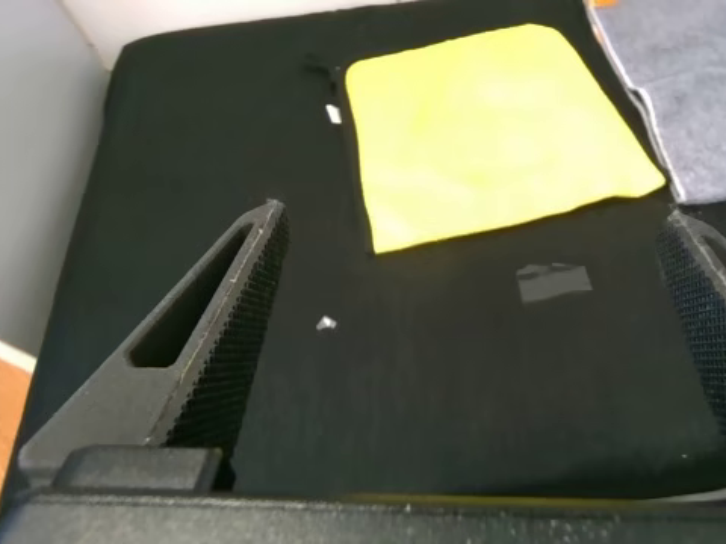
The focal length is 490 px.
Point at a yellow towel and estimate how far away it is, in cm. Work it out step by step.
Pixel: (495, 141)
Edge pixels: (358, 160), (609, 103)
Size in the image = √((609 - 358)² + (160 - 103)²) = 257 px
Physical size ≈ 26.8 cm
Depth = focal length · physical size / size in the image = 490 · 26.8 / 257 = 51.1 cm
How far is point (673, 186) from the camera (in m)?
0.457
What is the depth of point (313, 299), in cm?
41.7
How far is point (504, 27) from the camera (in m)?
0.588
